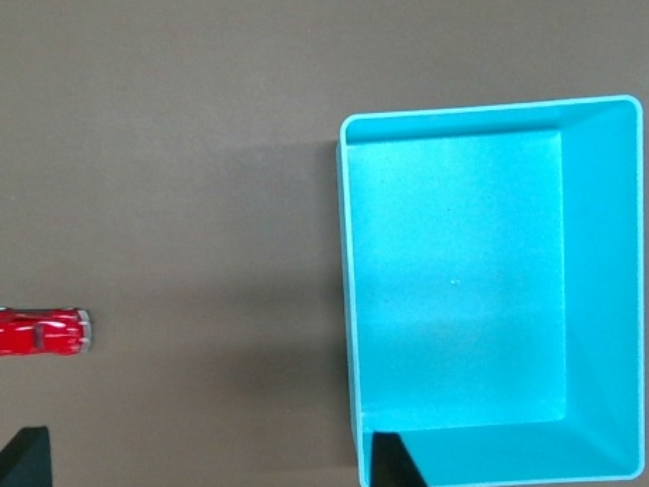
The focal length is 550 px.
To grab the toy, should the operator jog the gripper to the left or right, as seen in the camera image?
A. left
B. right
A. left
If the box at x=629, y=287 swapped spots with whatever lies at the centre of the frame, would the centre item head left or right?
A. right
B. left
A. right
